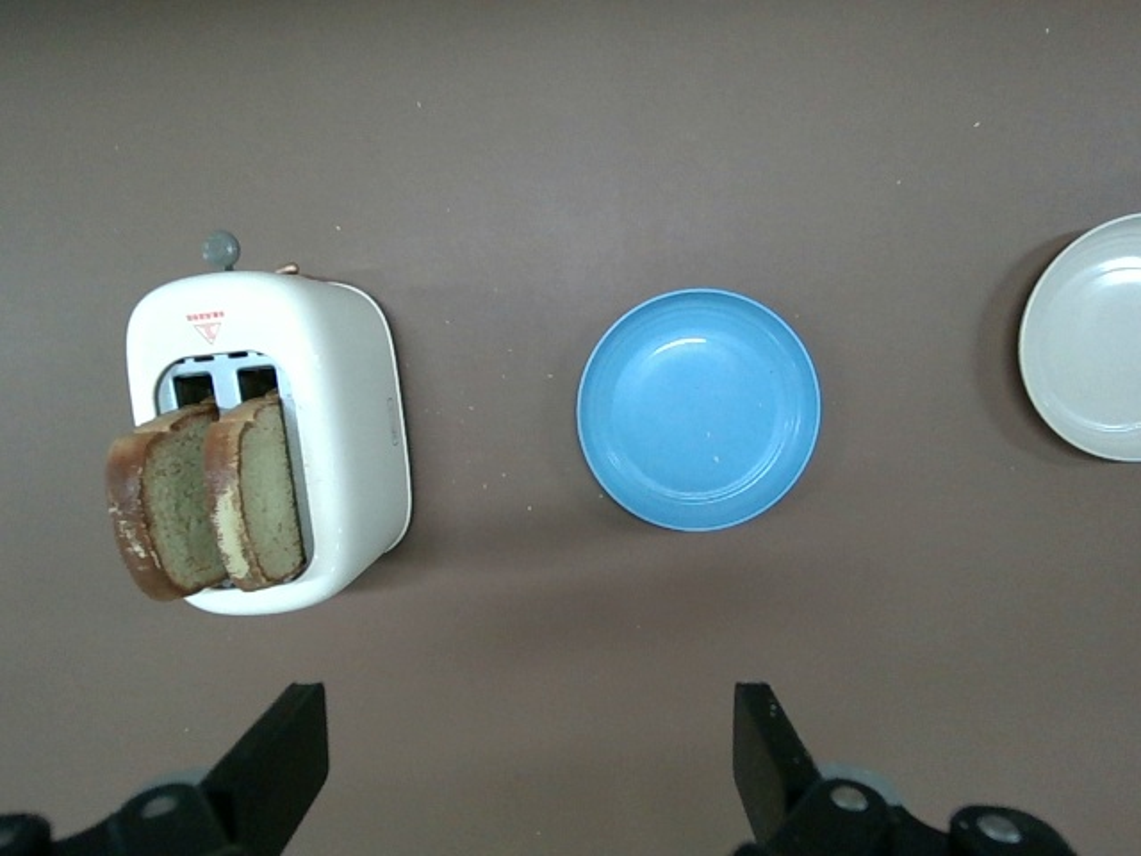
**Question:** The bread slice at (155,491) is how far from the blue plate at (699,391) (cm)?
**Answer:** 39.5

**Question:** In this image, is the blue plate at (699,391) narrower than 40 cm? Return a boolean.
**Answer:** true

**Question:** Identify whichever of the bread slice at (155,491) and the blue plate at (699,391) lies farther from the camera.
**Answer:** blue plate

